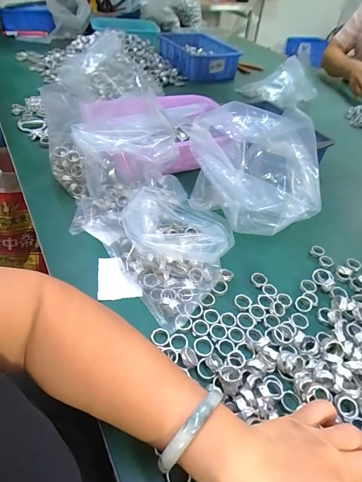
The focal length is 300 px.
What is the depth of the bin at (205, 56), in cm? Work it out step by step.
Opposite edges: (159, 53), (241, 53)
Physical size ≈ 30.5 cm
Size in the image = 241 - 159 = 82 px
Distance = focal length · physical size / size in the image = 300 · 30.5 / 82 = 111.6 cm
